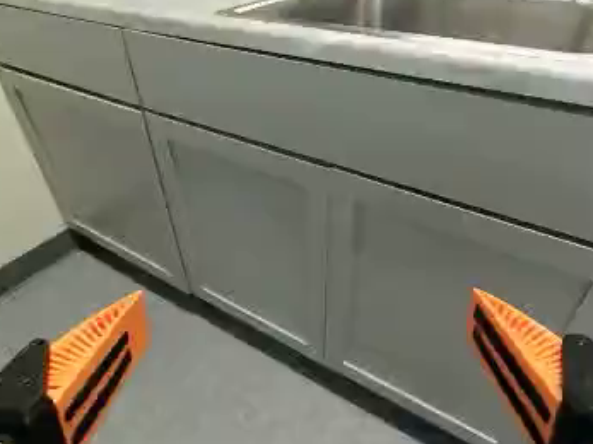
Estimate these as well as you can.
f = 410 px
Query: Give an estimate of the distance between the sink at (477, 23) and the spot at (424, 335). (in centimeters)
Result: That's roughly 65.9 cm.
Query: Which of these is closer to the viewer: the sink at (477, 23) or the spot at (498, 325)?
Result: The spot at (498, 325) is nearer.
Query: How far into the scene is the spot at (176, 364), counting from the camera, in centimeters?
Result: Depth: 113.5 cm.
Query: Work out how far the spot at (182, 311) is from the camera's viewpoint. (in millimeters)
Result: It's 1280 mm away.
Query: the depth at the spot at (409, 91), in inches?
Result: It's about 21.3 in away.
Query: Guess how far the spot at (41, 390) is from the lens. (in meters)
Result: It's 0.116 m away.
